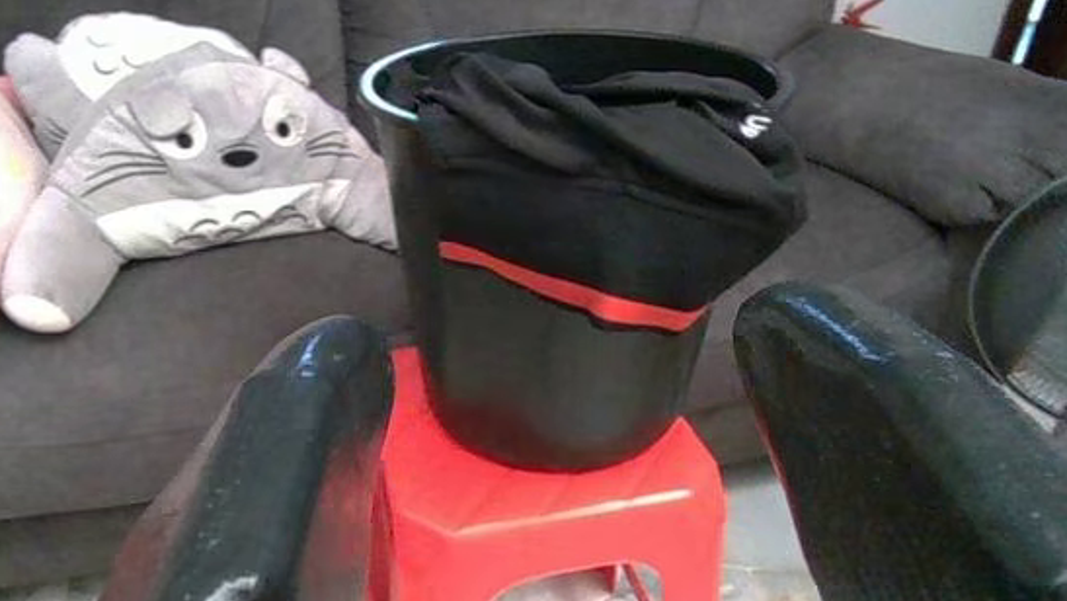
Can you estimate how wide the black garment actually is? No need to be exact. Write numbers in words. five inches
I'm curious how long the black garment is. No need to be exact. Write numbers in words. eight inches
